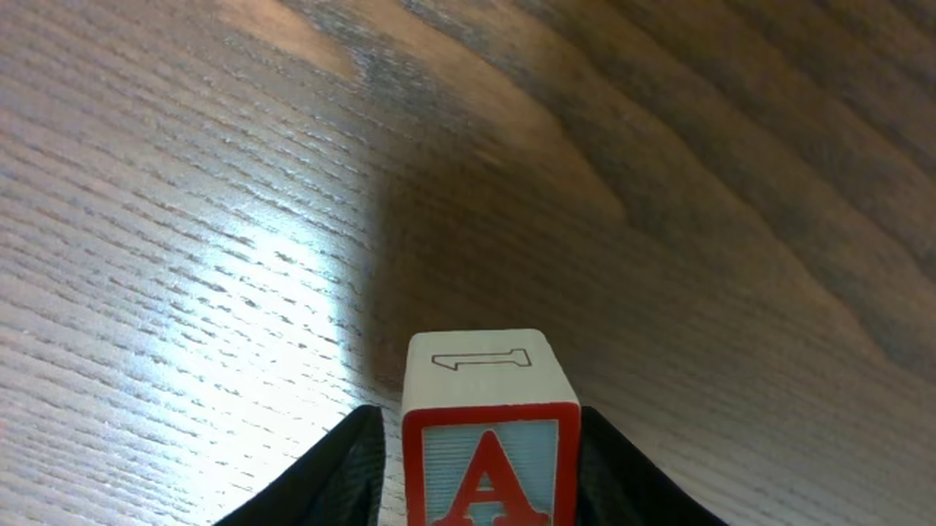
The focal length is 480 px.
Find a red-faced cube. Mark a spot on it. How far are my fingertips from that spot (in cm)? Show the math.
Where the fingertips would meet: pixel (466, 432), depth ≈ 9.5 cm
Red-faced cube: pixel (492, 415), depth ≈ 7.6 cm
Forward = object depth - fingertip depth = 7.6 - 9.5 = -1.9 cm
Right of the fingertips ≈ 0.4 cm
Down from the fingertips ≈ -0.9 cm
Distance = √(forward² + right² + down²) = √((-1.9)² + 0.4² + (-0.9)²) = 2.1 cm
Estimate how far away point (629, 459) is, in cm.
7.0
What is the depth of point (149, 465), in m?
0.109
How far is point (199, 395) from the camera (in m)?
0.105
